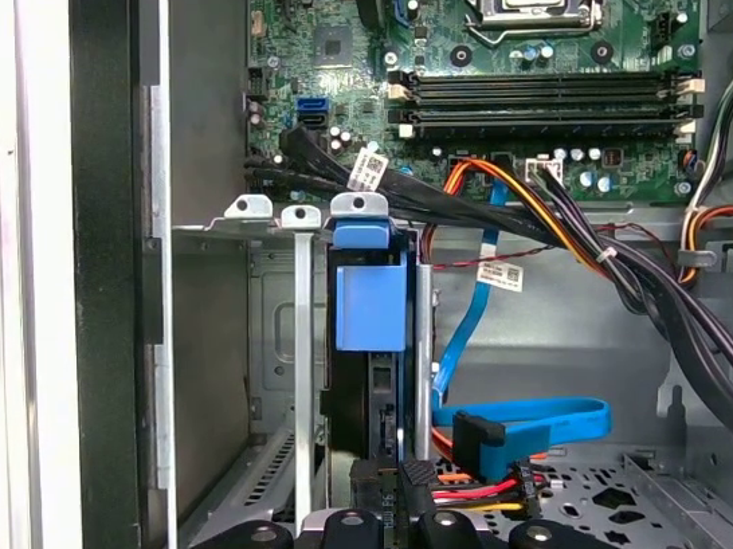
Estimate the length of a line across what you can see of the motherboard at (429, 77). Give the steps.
True size ~ 23.8 cm
Opposite edges: (249, 77), (698, 77)
Size in the image = 698 - 249 = 449 px
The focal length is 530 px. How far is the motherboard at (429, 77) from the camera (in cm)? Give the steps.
Distance = focal length * true size / size in the image = 530 * 23.8 / 449 = 28.1 cm
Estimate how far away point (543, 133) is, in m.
0.279
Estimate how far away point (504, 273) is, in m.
0.258
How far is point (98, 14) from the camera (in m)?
0.150
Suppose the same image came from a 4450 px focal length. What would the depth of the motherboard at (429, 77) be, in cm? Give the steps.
Distance = focal length * true size / size in the image = 4450 * 23.8 / 449 = 235.9 cm
